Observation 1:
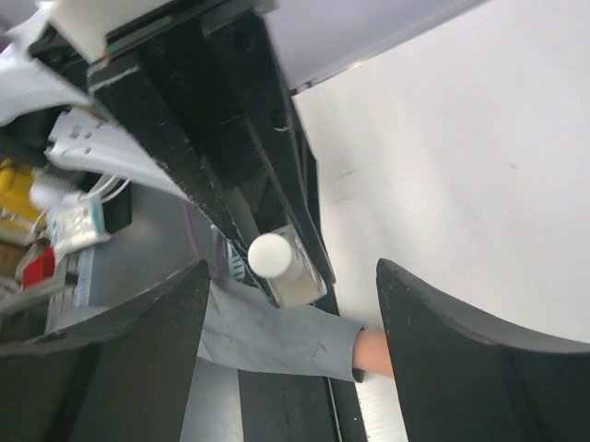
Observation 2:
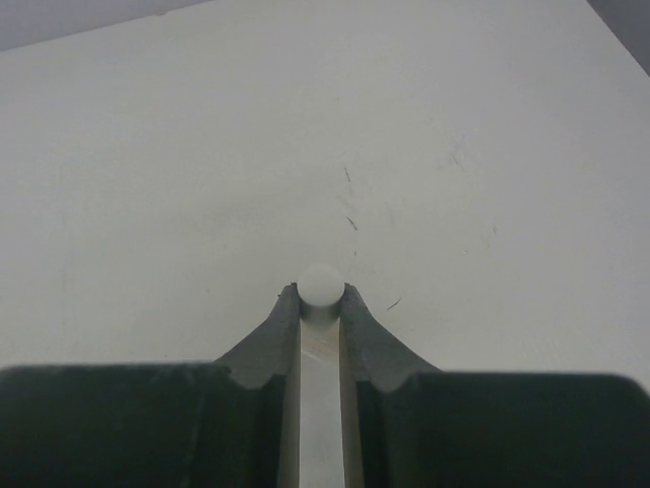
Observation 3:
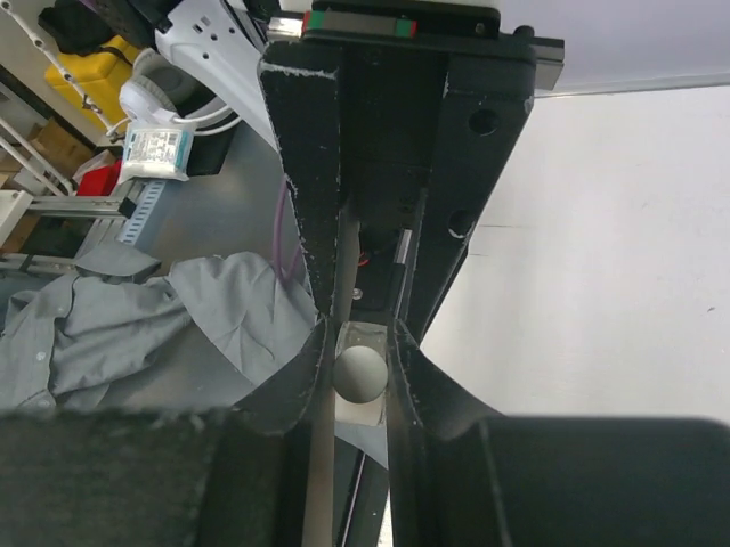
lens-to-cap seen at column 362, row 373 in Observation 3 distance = 122 millimetres
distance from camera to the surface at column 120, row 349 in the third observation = 578 millimetres
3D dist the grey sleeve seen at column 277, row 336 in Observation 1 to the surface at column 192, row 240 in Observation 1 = 266 millimetres
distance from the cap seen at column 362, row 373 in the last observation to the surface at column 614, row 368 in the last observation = 383 millimetres
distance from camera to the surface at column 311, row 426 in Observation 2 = 248 millimetres
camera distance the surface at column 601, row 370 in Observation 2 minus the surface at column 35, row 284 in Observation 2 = -41 millimetres
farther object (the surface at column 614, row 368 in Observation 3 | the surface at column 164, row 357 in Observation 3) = the surface at column 164, row 357 in Observation 3
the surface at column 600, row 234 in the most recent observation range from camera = 485 millimetres
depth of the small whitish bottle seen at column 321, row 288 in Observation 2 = 131 millimetres
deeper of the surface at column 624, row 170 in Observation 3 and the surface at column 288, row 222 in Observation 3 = the surface at column 288, row 222 in Observation 3
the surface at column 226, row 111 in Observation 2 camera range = 349 millimetres
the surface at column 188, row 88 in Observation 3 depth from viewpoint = 797 millimetres
